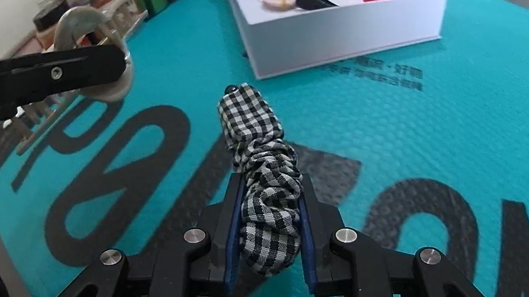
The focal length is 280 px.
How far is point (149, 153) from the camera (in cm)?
21.3
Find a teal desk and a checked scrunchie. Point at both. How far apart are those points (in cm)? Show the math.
Teal desk: at (480, 144), depth ≈ 17.5 cm
Checked scrunchie: at (265, 175), depth ≈ 10.2 cm
Gap in the image plane ≈ 16.9 cm
Depth gap = 17.5 - 10.2 = 7.3 cm
Straight-line distance = sqrt(gap in the image plane^2 + depth gap^2) = sqrt(16.9^2 + 7.3^2) = 18.4 cm
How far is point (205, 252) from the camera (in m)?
0.073
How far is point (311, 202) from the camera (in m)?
0.095
